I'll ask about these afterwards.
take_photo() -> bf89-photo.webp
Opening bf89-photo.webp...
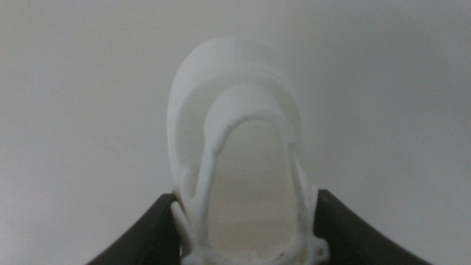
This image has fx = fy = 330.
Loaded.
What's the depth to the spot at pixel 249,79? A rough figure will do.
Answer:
182 mm
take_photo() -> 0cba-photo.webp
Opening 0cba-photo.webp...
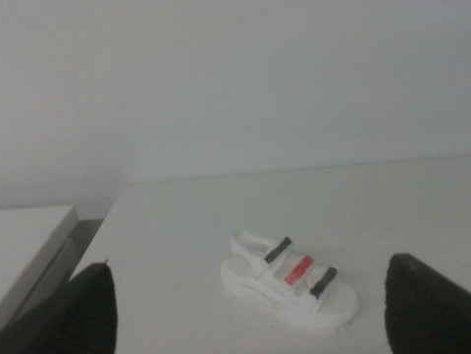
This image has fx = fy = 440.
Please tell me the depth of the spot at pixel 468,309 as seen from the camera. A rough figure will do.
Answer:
86 mm
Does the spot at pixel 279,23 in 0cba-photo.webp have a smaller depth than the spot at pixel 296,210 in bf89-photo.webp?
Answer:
no
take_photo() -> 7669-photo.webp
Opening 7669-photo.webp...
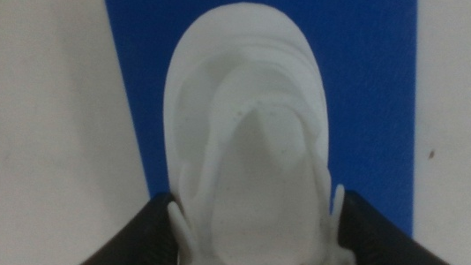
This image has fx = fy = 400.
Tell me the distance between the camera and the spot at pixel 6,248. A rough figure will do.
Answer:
182 mm
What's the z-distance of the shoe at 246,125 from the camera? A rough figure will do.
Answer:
121 mm
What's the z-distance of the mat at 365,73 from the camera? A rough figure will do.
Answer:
133 mm
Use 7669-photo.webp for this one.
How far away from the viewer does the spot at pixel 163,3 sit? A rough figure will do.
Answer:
130 mm
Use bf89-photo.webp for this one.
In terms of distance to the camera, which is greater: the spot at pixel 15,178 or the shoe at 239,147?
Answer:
the spot at pixel 15,178
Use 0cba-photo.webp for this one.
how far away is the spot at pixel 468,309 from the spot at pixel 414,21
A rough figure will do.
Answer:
549 mm
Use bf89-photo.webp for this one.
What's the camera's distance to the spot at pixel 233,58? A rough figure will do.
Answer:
181 mm
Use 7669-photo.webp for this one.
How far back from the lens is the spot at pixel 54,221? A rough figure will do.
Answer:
172 mm
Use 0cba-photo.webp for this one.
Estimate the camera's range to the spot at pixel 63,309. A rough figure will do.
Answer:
90 mm
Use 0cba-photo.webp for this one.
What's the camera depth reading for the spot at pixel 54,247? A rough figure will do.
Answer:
557 mm
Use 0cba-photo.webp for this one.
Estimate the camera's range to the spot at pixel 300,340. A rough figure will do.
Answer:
350 mm
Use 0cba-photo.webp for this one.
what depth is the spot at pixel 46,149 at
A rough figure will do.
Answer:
657 mm
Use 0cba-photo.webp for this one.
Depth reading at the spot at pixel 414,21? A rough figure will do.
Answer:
556 mm
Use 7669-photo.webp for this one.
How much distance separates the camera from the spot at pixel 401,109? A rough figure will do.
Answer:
137 mm
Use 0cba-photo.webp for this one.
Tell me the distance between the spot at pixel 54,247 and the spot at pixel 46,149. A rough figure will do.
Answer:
171 mm
